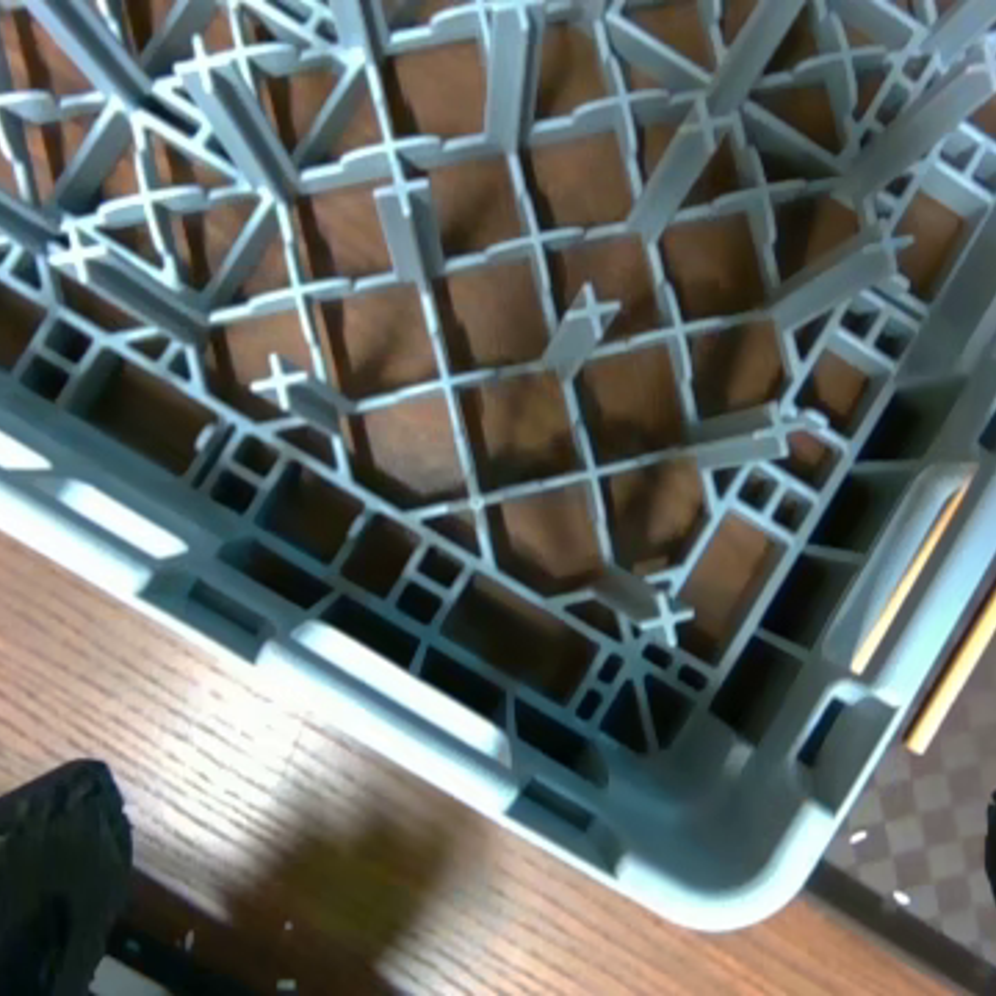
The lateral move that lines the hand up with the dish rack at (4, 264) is 16.6 centimetres left.
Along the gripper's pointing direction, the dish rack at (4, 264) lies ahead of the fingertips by 20.4 centimetres.
